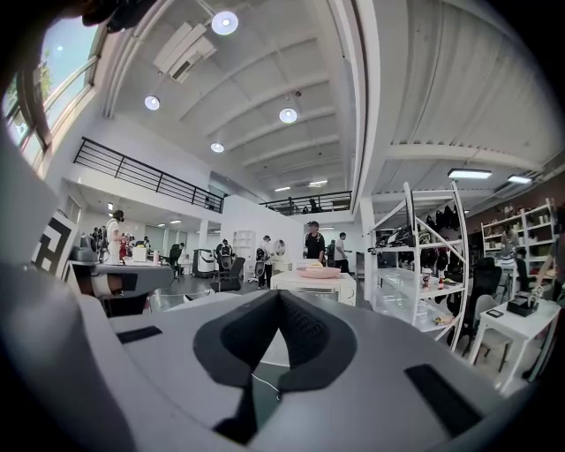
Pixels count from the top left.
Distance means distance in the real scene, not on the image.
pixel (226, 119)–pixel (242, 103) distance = 3 feet.
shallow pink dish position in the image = (320, 273)
